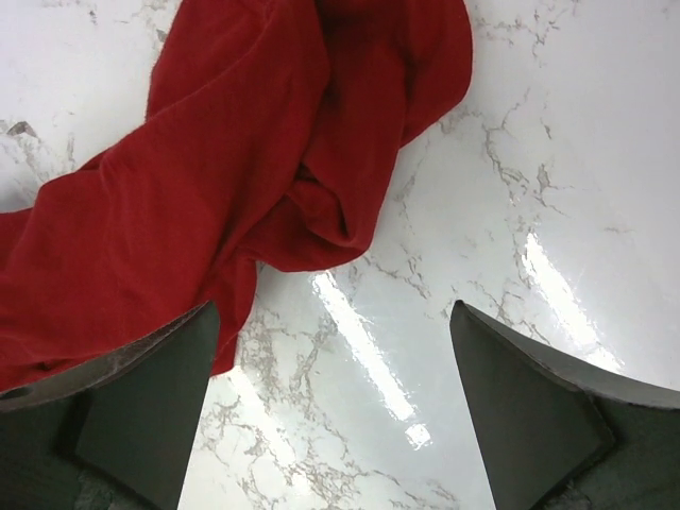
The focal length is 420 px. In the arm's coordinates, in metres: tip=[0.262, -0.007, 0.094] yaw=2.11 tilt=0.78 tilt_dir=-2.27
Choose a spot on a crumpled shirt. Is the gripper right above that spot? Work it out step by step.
Crumpled shirt: at (266, 159)
Spot straight below the gripper: (382, 273)
Offset right in the picture: about -0.042 m
Offset up in the picture: about 0.059 m
Picture right, in the arm's axes = (cos(yaw), sin(yaw)) = (cos(2.11), sin(2.11)) = (-0.513, 0.858)
Picture up, in the arm's axes = (-sin(yaw), cos(yaw)) = (-0.858, -0.513)
Move = offset right * picture right + offset up * picture up = -0.042 * (-0.513, 0.858) + 0.059 * (-0.858, -0.513) = (-0.029, -0.066) m
Target = tip + move = (0.262, -0.007) + (-0.029, -0.066) = (0.233, -0.073) m
Length of the move = sqrt((-0.029)^2 + (-0.066)^2) = 0.072 m
Lined up (within 0.02 m)? 0.072 >= 0.02, so no
